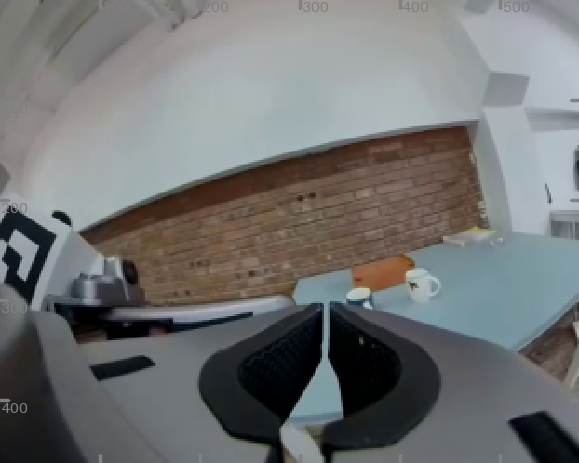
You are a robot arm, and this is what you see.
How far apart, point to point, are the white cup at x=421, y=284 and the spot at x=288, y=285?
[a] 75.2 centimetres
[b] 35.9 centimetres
a

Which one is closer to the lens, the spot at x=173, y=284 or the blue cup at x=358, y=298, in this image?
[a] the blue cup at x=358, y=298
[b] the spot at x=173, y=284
a

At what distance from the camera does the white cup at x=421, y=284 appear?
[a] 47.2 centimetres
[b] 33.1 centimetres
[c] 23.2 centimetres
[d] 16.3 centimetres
a

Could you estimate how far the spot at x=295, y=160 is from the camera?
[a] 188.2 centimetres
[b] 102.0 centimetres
b

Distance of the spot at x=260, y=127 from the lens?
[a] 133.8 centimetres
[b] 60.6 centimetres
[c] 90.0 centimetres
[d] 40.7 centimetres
c

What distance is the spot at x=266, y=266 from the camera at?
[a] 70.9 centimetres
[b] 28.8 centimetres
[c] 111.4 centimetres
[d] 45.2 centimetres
c

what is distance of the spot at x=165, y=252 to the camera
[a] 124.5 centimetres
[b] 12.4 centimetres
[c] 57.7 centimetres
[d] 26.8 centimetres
a

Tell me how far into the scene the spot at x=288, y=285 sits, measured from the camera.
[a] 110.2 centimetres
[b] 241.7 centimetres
a

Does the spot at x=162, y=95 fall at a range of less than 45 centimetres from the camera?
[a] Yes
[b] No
b

